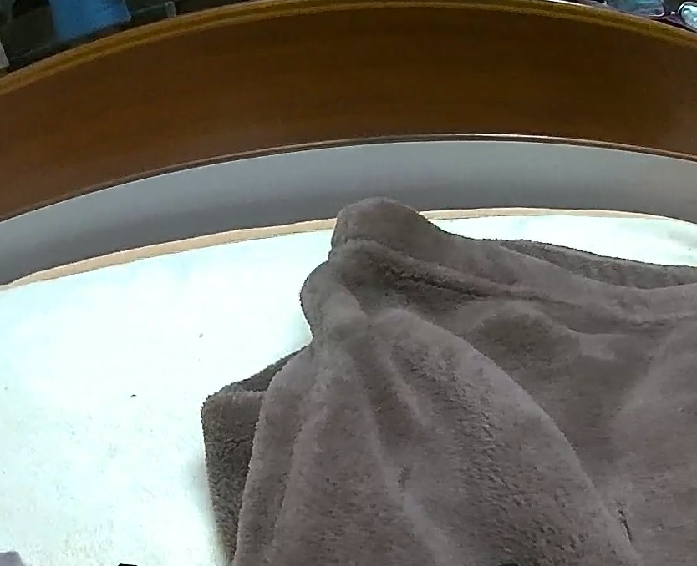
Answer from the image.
**Question:** Give me the depth of the polished wooden ledge @ (310, 87). Report lengths in cm. Digits only.
**Answer:** 32.3

**Question:** Which lies at the greater depth: pixel (397, 558) or pixel (284, 325)?
**Answer:** pixel (284, 325)

**Question:** How far back from the lens is pixel (215, 265)? Report lengths in cm. Digits only.
**Answer:** 30.6

**Question:** In this picture, how far from the camera is pixel (234, 287)? Report lengths in cm. Digits only.
**Answer:** 28.3

**Question:** Along the viewing direction, how far away is pixel (94, 341)? Report lengths in cm. Digits only.
**Answer:** 25.9

**Question:** Say which is more distant from the camera: pixel (450, 136) or pixel (638, 364).
**Answer:** pixel (450, 136)

**Question:** Judging from the image, how far is the polished wooden ledge @ (310, 87) from pixel (638, 364)? Report lengths in cm. Digits only.
**Answer:** 25.4

